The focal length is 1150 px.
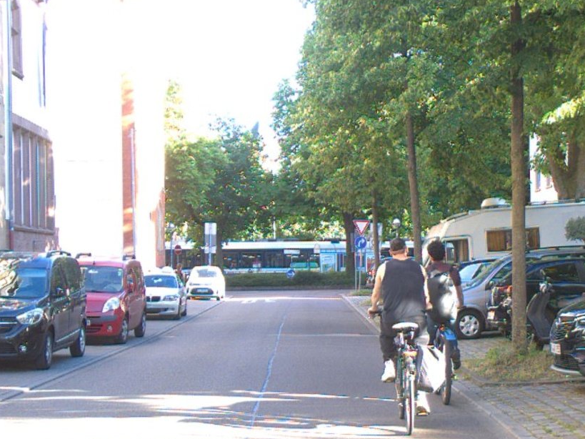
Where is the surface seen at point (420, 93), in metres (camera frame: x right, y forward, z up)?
(2.92, 26.25, 2.73)

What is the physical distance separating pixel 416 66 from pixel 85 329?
10.0 metres

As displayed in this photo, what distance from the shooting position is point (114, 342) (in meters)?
25.6

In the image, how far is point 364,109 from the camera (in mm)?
29443

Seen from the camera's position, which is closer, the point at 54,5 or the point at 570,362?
the point at 570,362

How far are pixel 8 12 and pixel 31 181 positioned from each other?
15.9 feet

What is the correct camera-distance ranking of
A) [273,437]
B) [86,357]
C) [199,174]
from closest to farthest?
[273,437], [86,357], [199,174]

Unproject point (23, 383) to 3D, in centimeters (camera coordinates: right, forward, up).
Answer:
(-372, 1604, -216)

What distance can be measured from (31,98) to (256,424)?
23.4m

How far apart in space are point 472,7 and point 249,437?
7.35m

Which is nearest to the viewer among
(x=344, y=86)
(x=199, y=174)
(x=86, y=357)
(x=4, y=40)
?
(x=86, y=357)

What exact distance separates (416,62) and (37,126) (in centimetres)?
1209

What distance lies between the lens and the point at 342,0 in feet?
50.5

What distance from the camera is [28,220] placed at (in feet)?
107

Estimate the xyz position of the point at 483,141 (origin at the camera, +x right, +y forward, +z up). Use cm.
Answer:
(492, 2963, 192)

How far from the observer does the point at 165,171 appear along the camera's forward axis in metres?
62.2

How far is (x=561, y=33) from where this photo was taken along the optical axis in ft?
53.9

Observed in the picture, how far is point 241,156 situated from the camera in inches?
2888

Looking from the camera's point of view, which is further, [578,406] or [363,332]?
[363,332]

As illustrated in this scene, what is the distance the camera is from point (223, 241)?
3032 inches

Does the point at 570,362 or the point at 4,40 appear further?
the point at 4,40

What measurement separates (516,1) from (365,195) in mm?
28034

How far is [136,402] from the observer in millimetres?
12990
